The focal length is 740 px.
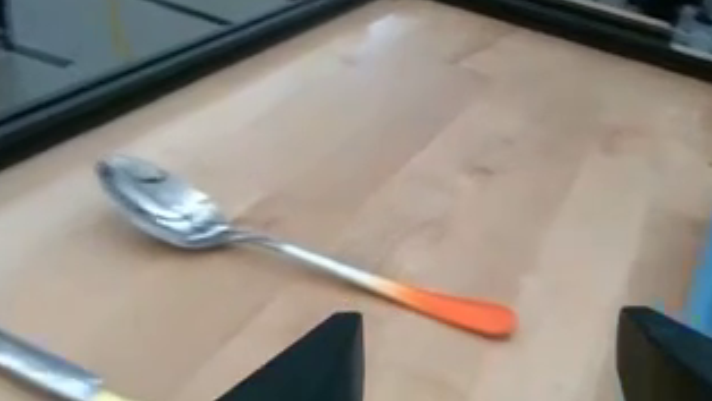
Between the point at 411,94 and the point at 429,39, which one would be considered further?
the point at 429,39

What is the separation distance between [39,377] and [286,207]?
156mm

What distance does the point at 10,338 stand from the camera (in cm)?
28.8

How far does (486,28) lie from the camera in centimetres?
71.7

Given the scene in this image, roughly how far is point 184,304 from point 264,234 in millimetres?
58

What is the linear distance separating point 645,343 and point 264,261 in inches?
10.81

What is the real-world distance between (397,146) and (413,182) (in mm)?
45

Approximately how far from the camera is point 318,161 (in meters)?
0.442

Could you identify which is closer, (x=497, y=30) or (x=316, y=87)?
(x=316, y=87)

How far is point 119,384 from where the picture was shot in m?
0.279

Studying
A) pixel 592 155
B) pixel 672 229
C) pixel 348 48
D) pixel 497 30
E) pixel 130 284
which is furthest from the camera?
pixel 497 30

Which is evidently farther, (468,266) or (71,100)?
(71,100)

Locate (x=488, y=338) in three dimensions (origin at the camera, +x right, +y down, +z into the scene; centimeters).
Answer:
(6.0, 6.2, 32.5)

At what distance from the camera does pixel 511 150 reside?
19.30 inches

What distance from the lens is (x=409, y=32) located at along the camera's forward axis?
0.673 metres

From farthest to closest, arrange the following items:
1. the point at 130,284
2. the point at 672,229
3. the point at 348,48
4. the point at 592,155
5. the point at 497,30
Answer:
the point at 497,30, the point at 348,48, the point at 592,155, the point at 672,229, the point at 130,284

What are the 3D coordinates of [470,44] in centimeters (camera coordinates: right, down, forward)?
(10.6, -14.3, 66.7)

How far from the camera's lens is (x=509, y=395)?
0.296 m

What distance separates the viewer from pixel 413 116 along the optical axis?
1.693 feet

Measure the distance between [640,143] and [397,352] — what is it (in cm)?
31.1

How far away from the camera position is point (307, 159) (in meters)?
0.441

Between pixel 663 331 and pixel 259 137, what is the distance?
1.261 feet

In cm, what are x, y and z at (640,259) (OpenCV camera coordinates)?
(15.9, 3.3, 39.6)
